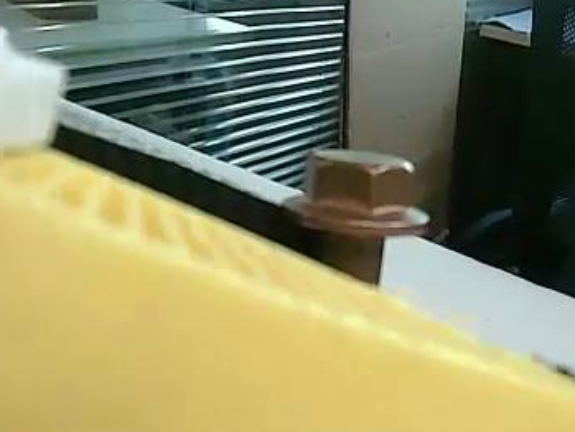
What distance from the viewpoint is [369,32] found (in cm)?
108.3

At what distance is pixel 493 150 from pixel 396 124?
0.48 m

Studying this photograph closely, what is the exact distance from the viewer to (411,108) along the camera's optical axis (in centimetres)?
123.7

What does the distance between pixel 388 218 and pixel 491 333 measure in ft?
1.06

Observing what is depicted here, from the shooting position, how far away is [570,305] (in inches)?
17.10

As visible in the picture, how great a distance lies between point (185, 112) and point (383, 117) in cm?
34.0

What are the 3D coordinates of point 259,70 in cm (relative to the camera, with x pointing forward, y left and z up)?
(103.6, 3.7, 19.7)

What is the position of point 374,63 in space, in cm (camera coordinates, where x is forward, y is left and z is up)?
(111.0, -13.0, 22.5)

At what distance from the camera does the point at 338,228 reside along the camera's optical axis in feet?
0.30

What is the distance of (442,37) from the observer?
4.144ft

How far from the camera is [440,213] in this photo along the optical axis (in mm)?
1450

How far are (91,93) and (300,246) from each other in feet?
2.69

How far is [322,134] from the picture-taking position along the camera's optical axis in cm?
113.1

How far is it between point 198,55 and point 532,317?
65.7 centimetres

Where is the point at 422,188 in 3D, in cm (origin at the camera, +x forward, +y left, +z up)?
(135.5, -24.8, 5.1)

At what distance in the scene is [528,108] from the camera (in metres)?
0.59

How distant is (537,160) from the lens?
586 mm

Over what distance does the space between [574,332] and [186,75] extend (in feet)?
2.20
